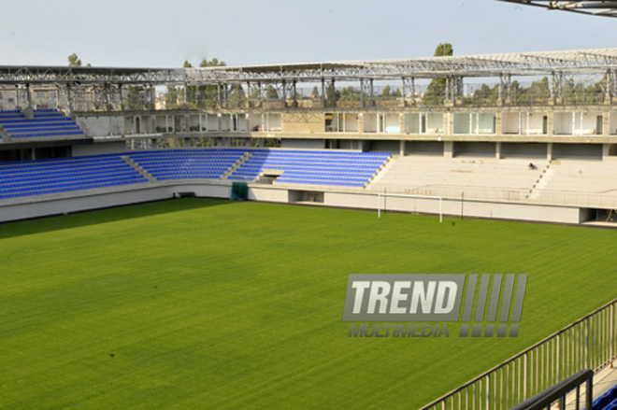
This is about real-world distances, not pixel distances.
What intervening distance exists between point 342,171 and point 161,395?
32.4m

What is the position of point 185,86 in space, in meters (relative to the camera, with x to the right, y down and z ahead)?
(-8.99, -8.68, 53.41)

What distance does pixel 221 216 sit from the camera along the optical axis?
39969 millimetres

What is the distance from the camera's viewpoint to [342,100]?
51.6 m

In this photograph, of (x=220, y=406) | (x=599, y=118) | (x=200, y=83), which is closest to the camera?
(x=220, y=406)

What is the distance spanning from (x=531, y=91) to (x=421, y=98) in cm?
827

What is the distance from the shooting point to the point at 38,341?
1822 centimetres

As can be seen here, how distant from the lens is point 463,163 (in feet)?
142

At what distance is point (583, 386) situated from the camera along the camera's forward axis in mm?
12469

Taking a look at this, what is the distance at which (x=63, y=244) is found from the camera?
31922 mm

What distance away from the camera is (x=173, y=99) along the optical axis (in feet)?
191

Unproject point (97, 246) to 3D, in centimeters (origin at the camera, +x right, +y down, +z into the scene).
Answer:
(-902, 176, 3127)

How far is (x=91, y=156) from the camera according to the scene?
48.5m

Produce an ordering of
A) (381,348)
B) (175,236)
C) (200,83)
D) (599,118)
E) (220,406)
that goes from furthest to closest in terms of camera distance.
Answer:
(200,83), (599,118), (175,236), (381,348), (220,406)

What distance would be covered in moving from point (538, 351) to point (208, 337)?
28.0ft

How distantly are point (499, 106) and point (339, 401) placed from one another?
32106 millimetres

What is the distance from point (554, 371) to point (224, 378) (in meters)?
6.64

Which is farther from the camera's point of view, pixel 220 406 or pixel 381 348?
pixel 381 348

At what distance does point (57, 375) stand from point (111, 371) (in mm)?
1136

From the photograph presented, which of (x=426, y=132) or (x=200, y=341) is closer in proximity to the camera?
(x=200, y=341)

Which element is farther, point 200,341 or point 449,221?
point 449,221

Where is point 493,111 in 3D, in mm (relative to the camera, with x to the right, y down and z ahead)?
(10773, -5455, 42625)

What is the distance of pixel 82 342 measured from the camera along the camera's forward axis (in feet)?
59.2
